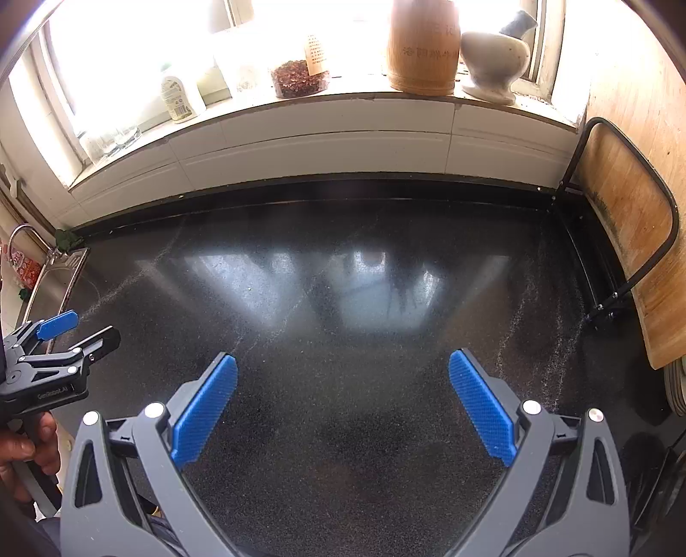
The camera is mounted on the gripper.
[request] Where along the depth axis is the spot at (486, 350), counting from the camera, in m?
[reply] 0.269 m
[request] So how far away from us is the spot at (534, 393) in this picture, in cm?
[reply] 23.2 cm
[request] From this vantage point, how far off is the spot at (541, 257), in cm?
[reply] 32.2 cm
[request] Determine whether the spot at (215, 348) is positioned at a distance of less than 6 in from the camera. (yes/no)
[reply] No
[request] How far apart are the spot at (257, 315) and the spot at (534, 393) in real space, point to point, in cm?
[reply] 36.0 cm
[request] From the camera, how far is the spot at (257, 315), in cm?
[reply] 32.1 cm
